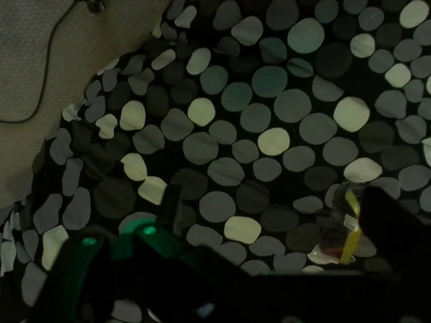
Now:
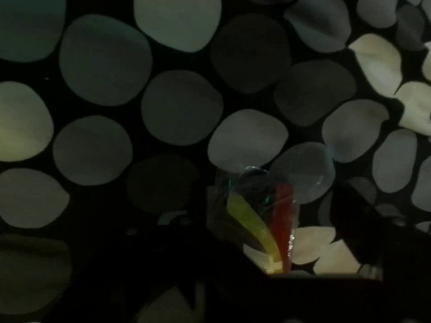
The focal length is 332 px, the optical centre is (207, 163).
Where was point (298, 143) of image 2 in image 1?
[385, 176]
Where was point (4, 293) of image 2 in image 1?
[242, 203]
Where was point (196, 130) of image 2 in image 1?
[343, 160]
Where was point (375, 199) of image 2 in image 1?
[417, 212]
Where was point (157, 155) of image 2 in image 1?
[322, 166]
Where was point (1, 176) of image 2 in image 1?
[261, 159]
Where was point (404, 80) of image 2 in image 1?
out of view
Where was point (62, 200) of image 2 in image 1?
[278, 173]
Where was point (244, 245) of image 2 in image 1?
[346, 214]
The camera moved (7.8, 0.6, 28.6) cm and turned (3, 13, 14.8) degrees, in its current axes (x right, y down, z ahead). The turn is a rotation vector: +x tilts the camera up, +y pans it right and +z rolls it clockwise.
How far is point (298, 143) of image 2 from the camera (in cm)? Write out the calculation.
In image 1: (385, 176)
Lens distortion: small
Without the rotation = (385, 176) rotated by (-3, -13, -14.8) degrees = (298, 159)
Disparity in y = 159 - 143 = 16 px
Pixels from centre = 159 - 163 = -4 px
Depth = (focal length * move down - pixels from centre * move ahead) / disparity = (332 * 0.6 - (-4) * 28.6) / 16 = (199.2 - (-114.4)) / 16 = 313.6 / 16 = 19.6 cm
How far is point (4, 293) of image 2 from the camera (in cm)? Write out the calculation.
In image 1: (242, 203)
Lens distortion: small
Without the rotation = (242, 203) rotated by (-3, -13, -14.8) degrees = (179, 220)
Disparity in x = 179 - 4 = 175 px
Pixels from centre = 179 - 207 = -28 px
Depth = (focal length * move right - pixels from centre * move ahead) / disparity = (332 * 7.8 - (-28) * 28.6) / 175 = (2589.6 - (-800.8)) / 175 = 3390.4 / 175 = 19.4 cm
